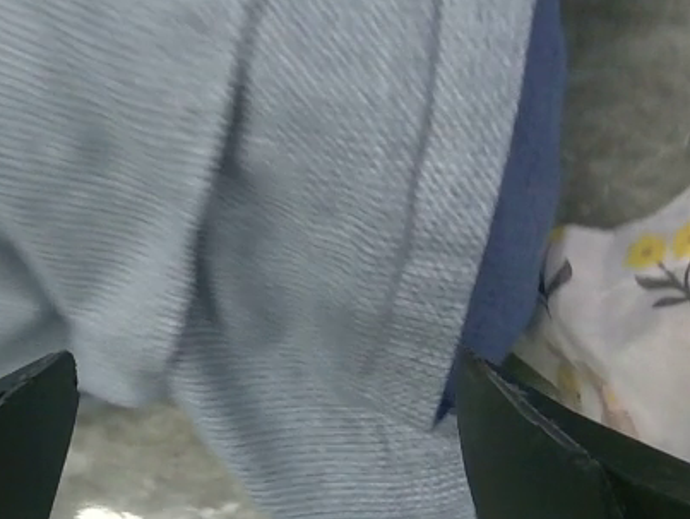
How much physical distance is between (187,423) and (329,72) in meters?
0.197

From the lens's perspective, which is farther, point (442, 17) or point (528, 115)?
point (528, 115)

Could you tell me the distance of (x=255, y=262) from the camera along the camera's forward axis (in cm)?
19.9

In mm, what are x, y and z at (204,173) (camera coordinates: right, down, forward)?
(-36, -22, 173)

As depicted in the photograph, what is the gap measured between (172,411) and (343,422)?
10.8cm

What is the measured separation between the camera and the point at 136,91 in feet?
0.552

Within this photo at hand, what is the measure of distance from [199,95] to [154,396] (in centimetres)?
11.1

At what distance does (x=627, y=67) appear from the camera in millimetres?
304

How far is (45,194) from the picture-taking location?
186 mm

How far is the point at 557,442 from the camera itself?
96mm

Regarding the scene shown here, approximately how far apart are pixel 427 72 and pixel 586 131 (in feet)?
0.525

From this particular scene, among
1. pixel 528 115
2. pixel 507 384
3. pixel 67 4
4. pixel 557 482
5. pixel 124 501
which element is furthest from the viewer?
pixel 124 501

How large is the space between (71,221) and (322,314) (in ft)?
0.262

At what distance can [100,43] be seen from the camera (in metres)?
0.165

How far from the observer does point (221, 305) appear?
209 millimetres

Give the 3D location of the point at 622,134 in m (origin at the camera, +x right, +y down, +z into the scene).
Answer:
(0.117, -0.053, 0.298)

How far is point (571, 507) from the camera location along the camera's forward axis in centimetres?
8.9

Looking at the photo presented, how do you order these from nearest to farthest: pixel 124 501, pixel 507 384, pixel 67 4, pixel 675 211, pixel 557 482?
pixel 557 482, pixel 507 384, pixel 67 4, pixel 675 211, pixel 124 501

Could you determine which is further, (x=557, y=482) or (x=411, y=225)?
(x=411, y=225)

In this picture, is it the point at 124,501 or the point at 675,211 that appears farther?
the point at 124,501

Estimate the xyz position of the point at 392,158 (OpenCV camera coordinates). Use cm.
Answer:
(1.2, -2.5, 17.2)

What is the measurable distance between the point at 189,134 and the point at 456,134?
67mm

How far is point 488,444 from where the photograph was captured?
12.5cm
